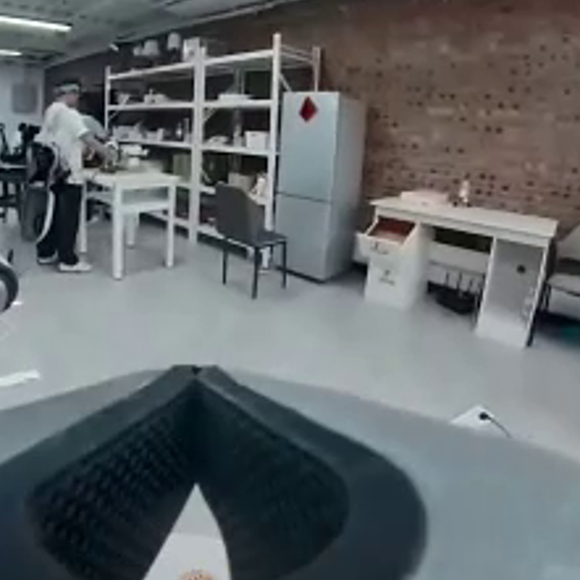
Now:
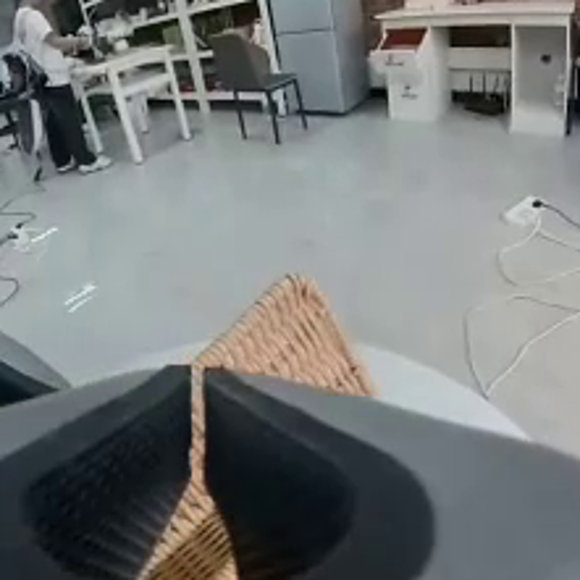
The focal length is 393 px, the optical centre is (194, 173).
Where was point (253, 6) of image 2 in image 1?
[262, 161]
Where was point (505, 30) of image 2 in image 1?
[487, 239]
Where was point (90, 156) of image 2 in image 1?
[73, 256]
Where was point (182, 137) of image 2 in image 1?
[165, 264]
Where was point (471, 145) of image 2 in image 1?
[434, 341]
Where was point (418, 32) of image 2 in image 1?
[407, 225]
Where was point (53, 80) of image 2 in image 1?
[71, 178]
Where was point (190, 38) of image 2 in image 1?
[197, 170]
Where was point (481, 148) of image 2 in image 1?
[444, 345]
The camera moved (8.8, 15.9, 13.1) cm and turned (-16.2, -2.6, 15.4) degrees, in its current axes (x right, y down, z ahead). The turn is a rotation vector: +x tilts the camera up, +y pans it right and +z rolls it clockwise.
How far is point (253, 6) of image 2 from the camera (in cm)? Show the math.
Match in image 1: (262, 161)
Lens distortion: too large to triangulate
Depth by eye: about 349.3 cm
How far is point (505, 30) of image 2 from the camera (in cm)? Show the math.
Match in image 1: (487, 239)
Lens distortion: too large to triangulate
Depth by eye: about 220.6 cm
